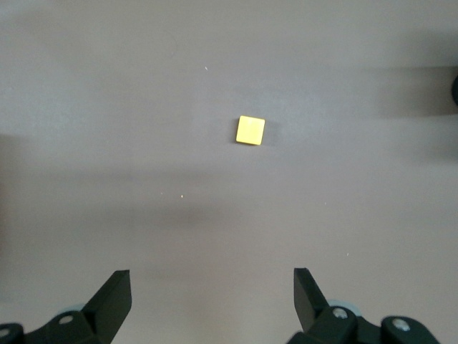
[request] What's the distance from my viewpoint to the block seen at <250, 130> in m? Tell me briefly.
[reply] Somewhere near 0.539 m.
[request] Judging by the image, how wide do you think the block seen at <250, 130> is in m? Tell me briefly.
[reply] 0.054 m
